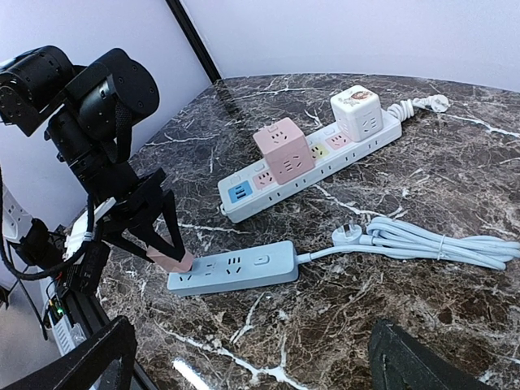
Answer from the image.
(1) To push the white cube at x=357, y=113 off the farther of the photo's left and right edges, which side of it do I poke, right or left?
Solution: right
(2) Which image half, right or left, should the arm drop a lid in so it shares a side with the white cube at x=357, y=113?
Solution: right
